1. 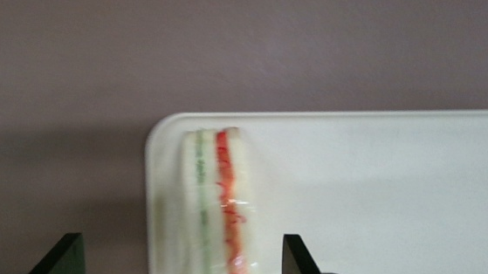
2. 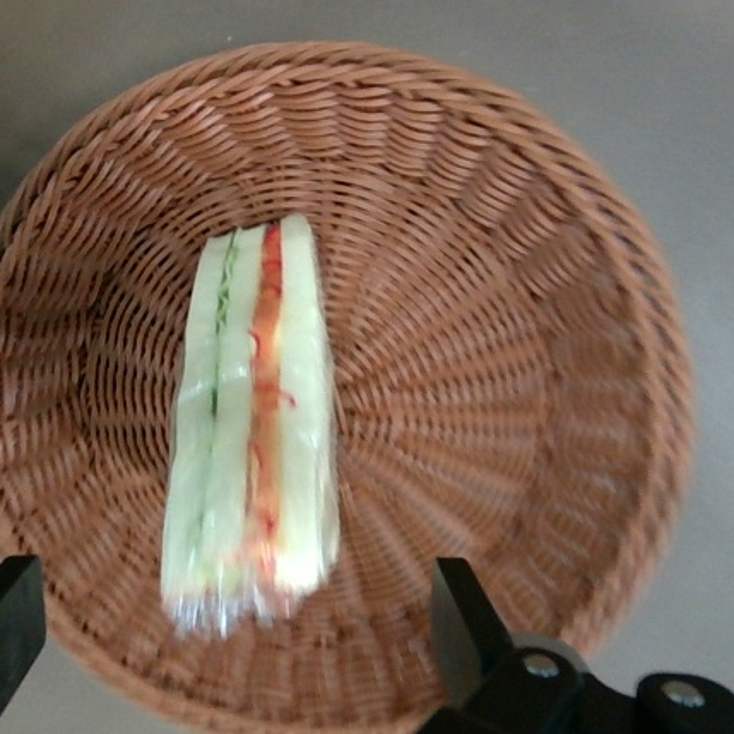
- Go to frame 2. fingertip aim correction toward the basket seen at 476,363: right: 9.5 cm / up: 2.6 cm
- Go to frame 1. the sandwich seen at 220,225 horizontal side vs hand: right
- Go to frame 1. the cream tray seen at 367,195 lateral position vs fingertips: right: 15.9 cm
